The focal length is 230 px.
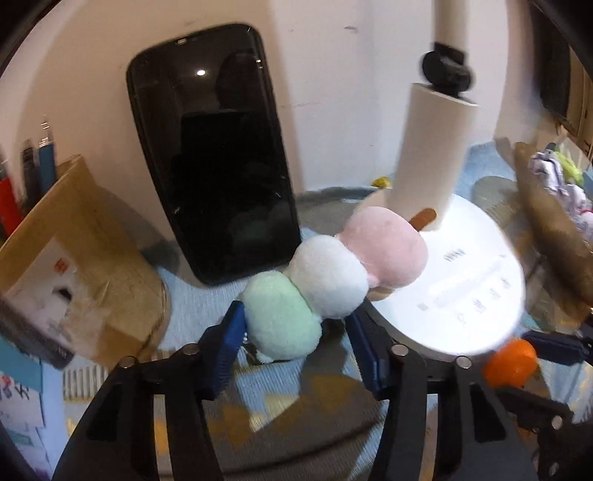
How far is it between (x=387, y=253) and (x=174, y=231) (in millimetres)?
121

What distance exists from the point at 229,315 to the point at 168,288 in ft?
0.277

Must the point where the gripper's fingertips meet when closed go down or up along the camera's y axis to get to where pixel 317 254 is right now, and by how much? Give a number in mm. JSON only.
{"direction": "up", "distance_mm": 31}

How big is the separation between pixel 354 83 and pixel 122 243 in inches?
7.59

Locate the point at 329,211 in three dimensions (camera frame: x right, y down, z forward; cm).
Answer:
(3.0, -2.9, 18.7)

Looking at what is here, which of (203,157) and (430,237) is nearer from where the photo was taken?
(203,157)

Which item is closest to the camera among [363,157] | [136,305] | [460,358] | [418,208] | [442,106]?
[460,358]

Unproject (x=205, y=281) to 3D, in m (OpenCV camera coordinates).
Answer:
(-0.063, 0.025, 0.152)

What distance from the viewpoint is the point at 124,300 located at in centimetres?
10.0

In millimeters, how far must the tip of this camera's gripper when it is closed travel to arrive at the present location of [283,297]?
25

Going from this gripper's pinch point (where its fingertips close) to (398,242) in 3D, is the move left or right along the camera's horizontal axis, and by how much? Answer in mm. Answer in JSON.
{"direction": "right", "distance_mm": 53}

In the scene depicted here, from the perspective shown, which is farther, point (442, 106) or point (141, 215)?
point (141, 215)

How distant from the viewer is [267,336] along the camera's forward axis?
0.102 meters

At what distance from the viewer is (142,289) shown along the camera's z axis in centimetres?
11.8

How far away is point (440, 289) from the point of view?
0.117m

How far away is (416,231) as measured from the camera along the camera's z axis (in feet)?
0.365

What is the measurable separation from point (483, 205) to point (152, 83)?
12.03 inches

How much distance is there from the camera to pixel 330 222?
0.593 feet

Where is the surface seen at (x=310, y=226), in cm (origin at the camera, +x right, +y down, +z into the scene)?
(1.3, -1.6, 18.1)

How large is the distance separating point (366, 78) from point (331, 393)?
210 mm

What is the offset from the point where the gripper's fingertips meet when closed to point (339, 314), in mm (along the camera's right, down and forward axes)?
(22, -2, -26)

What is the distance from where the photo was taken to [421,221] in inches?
4.66

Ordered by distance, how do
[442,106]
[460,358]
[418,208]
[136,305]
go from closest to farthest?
[460,358], [442,106], [136,305], [418,208]

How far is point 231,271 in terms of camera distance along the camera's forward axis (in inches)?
6.01

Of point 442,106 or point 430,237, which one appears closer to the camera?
point 442,106

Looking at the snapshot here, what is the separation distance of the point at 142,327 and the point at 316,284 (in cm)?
11.2

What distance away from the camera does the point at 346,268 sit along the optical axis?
4.16 inches
